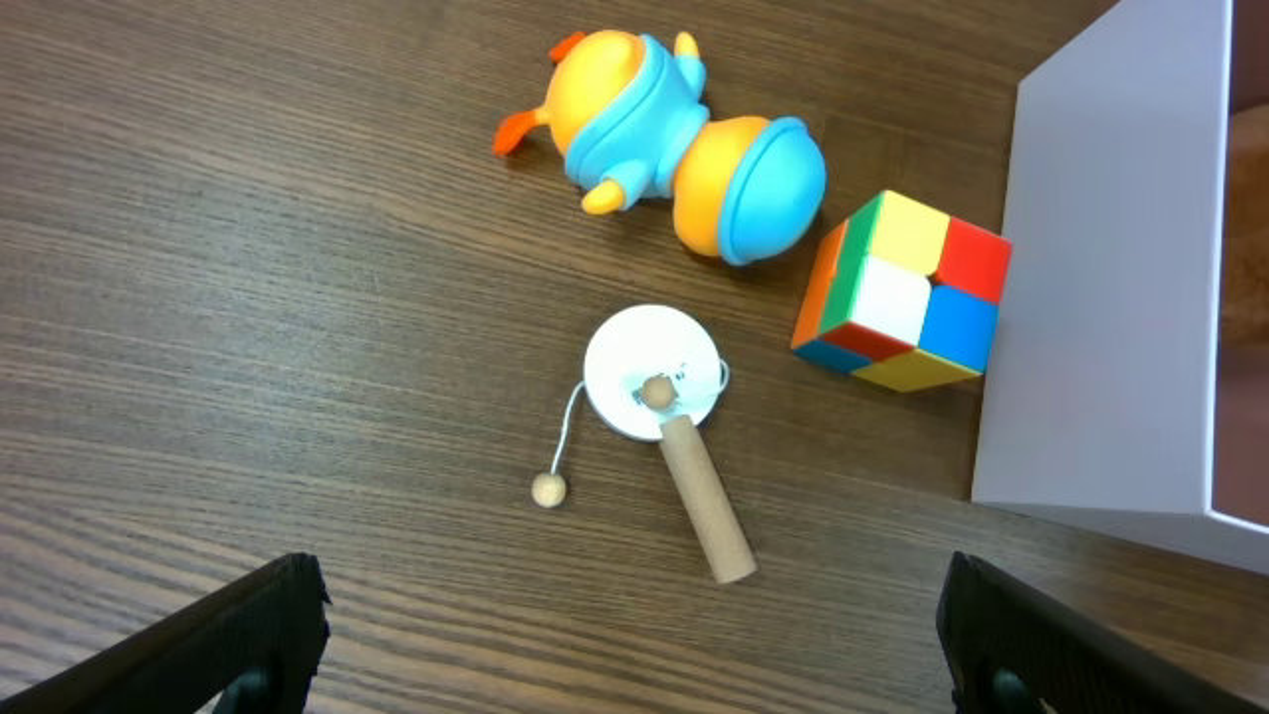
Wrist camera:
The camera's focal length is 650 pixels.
The estimated width of the colour cube located at (897, 320) is 65 mm.
A straight line from the colour cube located at (897, 320) to the wooden handle located at (710, 514) would be 89 mm long.
By my estimate, the wooden handle located at (710, 514) is 221 mm from the camera.
